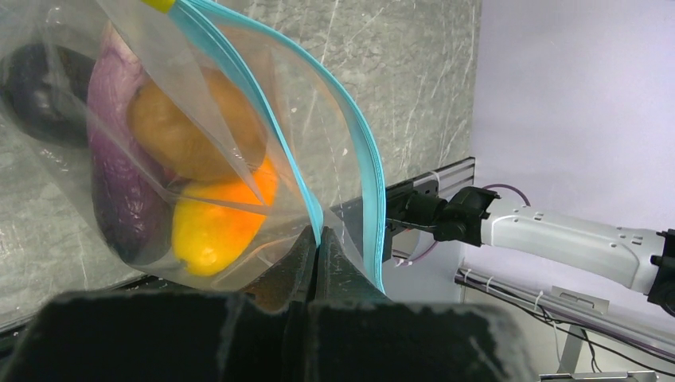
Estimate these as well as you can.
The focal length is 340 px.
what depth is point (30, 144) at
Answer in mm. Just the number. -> 237
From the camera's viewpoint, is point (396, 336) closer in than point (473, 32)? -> yes
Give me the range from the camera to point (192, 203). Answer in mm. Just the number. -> 236
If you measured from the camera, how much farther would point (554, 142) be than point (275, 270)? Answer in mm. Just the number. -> 587
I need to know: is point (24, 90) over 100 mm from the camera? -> yes
